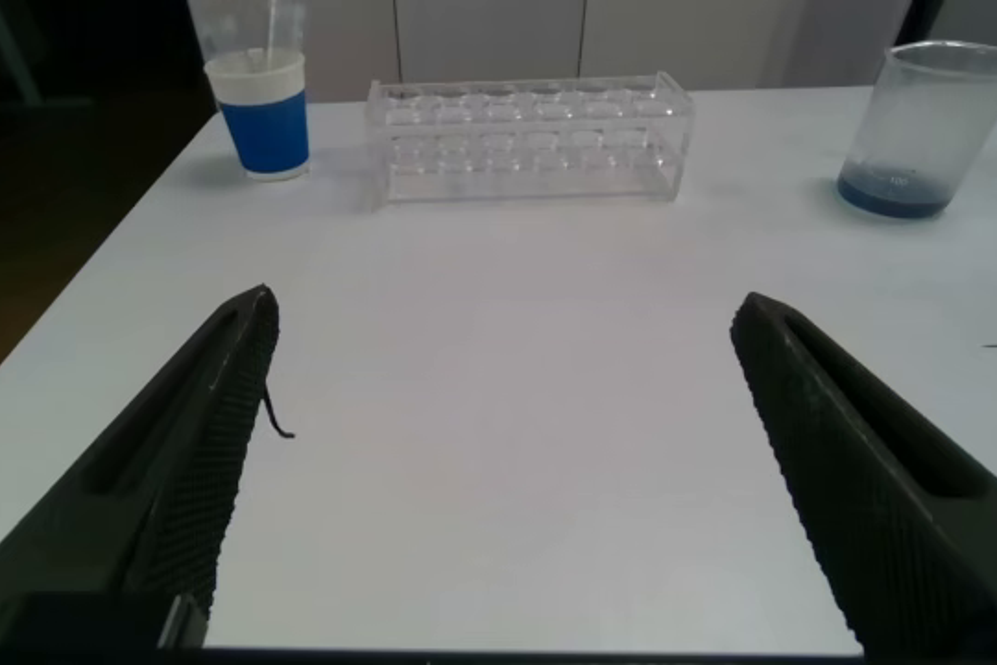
The width across the blue paper cup works out to 6.3 centimetres.
The distance from the camera to the blue paper cup comes out to 45.1 centimetres.
At full length, the blue paper cup measures close to 10.1 centimetres.
